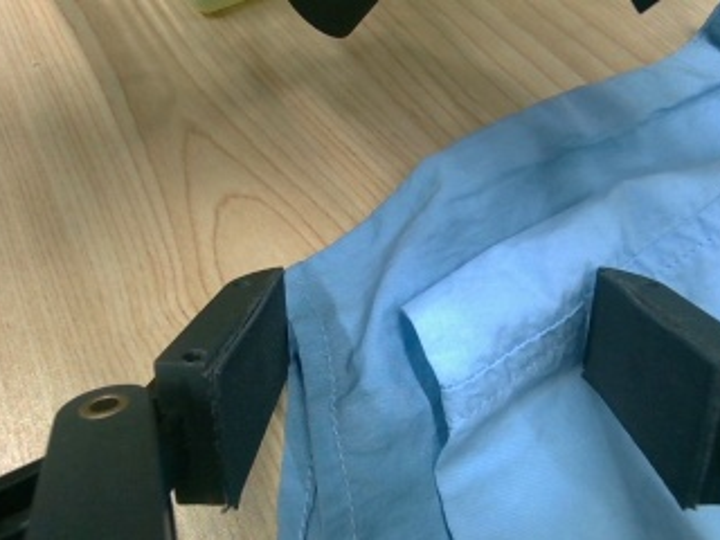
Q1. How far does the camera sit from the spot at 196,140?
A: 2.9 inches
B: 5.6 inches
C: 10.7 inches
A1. B

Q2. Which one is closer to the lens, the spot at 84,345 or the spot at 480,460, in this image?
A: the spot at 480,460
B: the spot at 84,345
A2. A

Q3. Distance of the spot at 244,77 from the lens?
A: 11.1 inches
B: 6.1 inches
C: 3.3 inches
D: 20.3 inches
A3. B

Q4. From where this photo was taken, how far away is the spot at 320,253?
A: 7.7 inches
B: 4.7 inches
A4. B

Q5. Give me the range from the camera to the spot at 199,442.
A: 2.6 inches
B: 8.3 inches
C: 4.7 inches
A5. A

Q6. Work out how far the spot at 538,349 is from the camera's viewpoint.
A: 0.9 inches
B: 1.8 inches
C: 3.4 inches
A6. C

